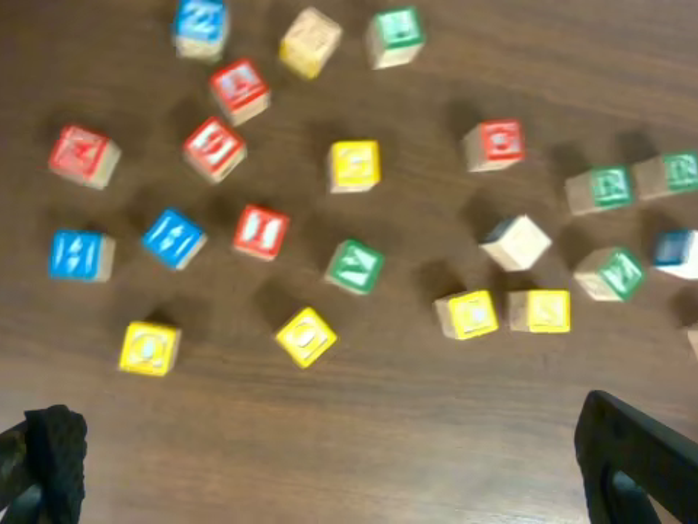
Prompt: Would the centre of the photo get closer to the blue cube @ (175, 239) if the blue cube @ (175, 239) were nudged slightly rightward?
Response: yes

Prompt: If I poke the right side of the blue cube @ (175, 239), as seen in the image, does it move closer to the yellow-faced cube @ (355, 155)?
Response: no

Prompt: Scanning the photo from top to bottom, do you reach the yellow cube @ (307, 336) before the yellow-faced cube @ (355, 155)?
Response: no

